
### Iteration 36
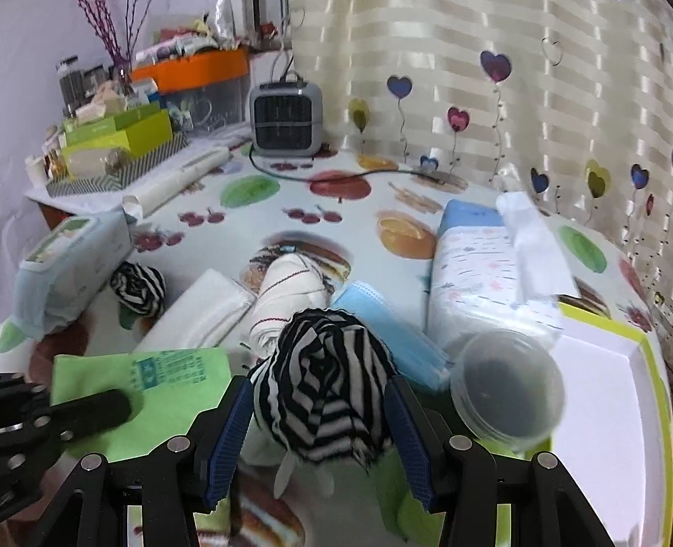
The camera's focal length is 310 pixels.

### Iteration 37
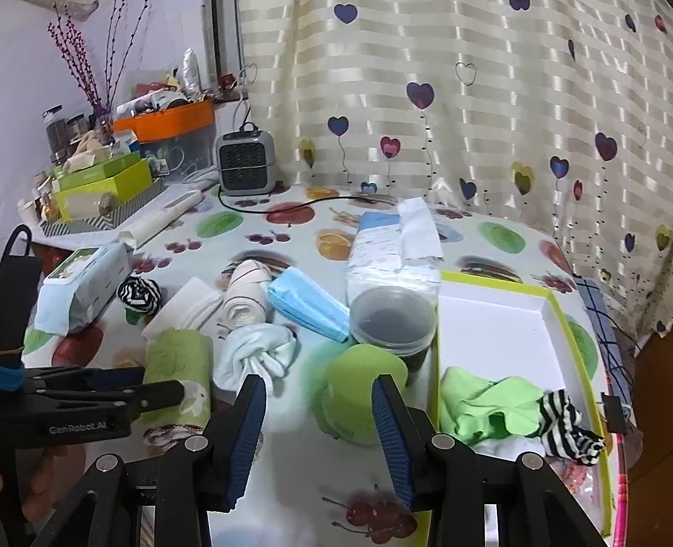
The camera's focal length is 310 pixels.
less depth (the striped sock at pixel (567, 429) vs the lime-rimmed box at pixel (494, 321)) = the striped sock
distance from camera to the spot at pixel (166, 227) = 19.9 in
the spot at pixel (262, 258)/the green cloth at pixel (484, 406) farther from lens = the spot at pixel (262, 258)
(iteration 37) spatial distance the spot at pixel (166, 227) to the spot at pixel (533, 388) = 23.4 in
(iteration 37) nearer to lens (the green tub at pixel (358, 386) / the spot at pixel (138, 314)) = the green tub at pixel (358, 386)
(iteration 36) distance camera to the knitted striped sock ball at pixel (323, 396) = 4.8 in
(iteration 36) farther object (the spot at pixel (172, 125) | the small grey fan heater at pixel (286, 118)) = the spot at pixel (172, 125)
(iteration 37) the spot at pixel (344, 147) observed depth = 25.8 in
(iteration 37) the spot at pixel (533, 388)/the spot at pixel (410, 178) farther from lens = the spot at pixel (410, 178)
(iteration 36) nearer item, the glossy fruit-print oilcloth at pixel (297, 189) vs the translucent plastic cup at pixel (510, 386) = the translucent plastic cup
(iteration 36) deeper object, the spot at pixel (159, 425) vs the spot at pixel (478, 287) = the spot at pixel (478, 287)
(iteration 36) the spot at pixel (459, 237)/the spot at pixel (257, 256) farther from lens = the spot at pixel (257, 256)
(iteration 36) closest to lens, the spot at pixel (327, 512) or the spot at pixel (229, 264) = the spot at pixel (327, 512)
